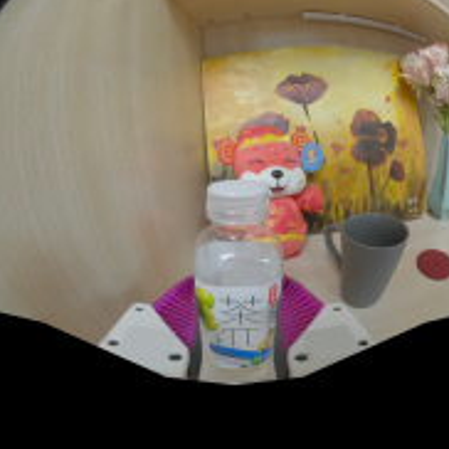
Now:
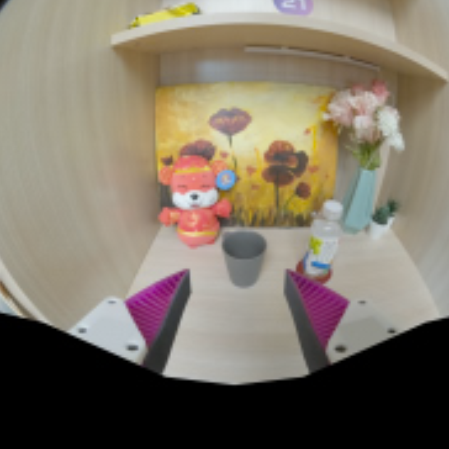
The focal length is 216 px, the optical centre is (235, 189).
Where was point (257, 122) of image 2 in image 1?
[334, 89]
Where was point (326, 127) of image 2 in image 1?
[404, 93]
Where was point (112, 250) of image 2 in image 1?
[136, 260]
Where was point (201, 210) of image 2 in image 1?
[284, 200]
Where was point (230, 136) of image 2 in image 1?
[306, 107]
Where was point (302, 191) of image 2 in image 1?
[396, 171]
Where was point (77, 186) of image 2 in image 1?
[80, 105]
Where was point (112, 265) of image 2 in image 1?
[135, 288]
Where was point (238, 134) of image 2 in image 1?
[314, 103]
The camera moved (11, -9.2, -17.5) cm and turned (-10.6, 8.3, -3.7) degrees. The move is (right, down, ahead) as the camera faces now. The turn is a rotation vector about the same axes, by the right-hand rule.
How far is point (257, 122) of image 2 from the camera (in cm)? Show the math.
Match in image 1: (334, 89)
Lens distortion: too large to triangulate
Estimated depth ≈ 53.6 cm
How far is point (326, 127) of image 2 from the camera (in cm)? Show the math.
Match in image 1: (404, 93)
Lens distortion: too large to triangulate
Estimated depth ≈ 52.6 cm
